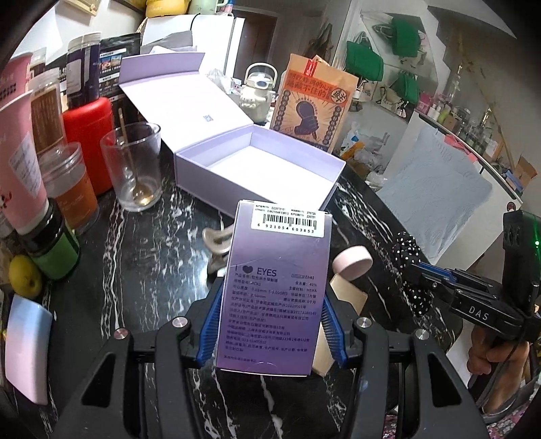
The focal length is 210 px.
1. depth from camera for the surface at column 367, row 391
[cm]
4.2
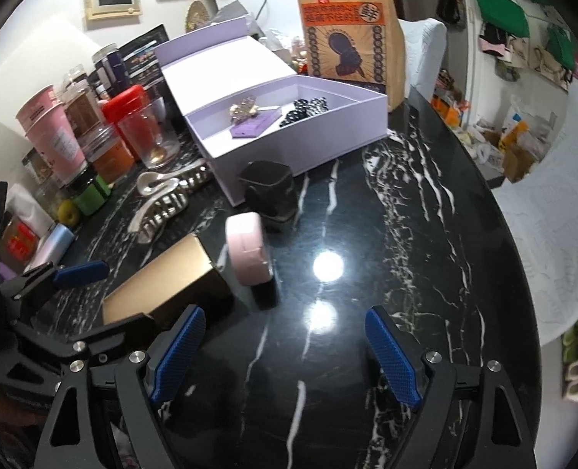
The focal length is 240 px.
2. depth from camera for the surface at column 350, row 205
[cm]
20.8
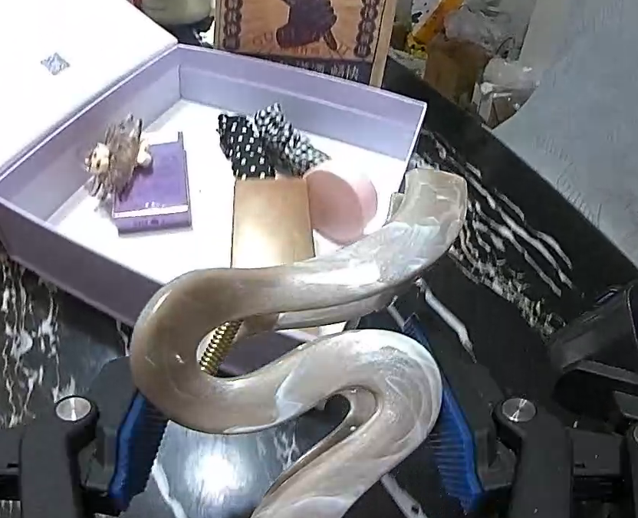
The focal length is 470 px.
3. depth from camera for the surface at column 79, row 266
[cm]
22.9
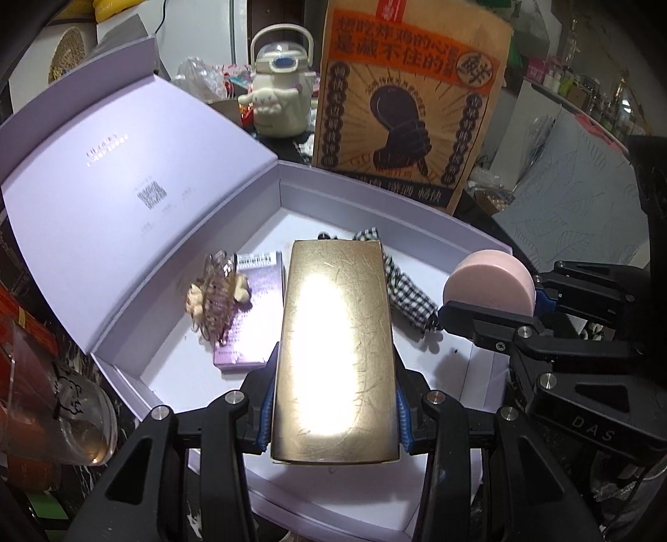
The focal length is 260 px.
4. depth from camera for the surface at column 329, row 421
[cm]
7.8
